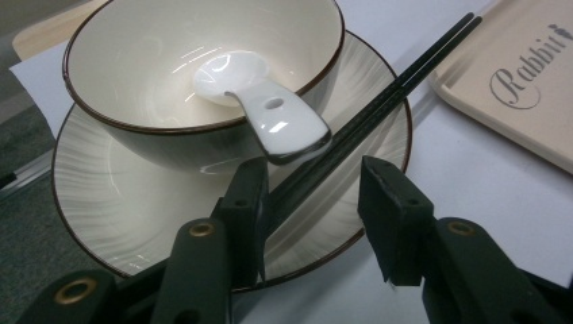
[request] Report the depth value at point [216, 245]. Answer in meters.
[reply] Roughly 0.064 m.
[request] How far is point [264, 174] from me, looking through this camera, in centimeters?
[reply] About 8.8 cm from the camera.
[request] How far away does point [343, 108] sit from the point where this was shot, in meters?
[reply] Depth: 0.180 m.
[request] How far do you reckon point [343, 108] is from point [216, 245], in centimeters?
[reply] Around 13.6 cm, point to point.
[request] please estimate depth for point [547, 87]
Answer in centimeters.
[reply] Roughly 18.9 cm from the viewpoint.
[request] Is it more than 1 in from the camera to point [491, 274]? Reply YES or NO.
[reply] YES
